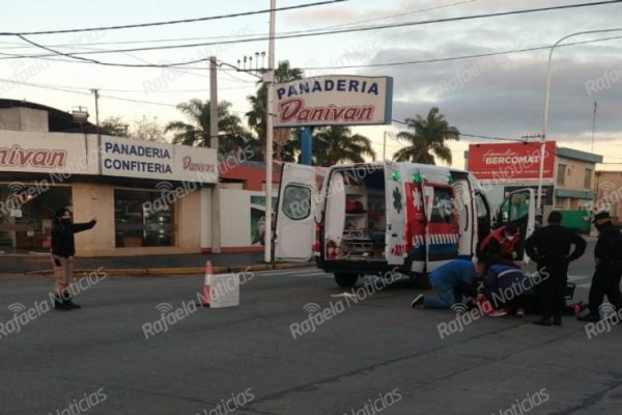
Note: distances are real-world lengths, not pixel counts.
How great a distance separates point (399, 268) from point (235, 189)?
616 inches

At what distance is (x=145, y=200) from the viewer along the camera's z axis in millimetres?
22906

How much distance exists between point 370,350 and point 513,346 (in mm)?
1849

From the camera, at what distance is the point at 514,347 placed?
7.68 meters

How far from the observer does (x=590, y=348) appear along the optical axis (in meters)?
7.77

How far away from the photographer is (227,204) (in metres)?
24.9

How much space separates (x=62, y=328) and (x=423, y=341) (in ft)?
15.7

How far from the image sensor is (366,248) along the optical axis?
12.8 meters

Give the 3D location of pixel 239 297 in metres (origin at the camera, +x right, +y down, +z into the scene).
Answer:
(-1.35, 1.70, 11.86)

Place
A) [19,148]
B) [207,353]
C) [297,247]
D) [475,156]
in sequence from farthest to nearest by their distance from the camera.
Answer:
[475,156], [19,148], [297,247], [207,353]

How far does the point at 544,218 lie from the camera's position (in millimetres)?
44312

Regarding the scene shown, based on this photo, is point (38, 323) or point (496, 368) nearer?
point (496, 368)

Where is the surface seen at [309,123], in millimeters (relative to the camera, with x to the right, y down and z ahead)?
(-56, -3000, 22500)

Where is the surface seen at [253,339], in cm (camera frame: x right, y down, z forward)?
(-72, 165, 782)

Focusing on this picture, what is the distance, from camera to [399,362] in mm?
6773

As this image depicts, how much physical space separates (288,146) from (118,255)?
2287 centimetres

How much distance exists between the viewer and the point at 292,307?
10.6 m

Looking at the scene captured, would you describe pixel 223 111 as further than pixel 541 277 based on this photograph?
Yes

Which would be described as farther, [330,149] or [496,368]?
[330,149]

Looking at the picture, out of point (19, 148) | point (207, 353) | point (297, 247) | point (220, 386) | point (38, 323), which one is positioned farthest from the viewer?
point (19, 148)

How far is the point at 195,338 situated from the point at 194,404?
274cm

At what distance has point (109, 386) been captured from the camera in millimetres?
5637

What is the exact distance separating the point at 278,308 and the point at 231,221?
14832 mm
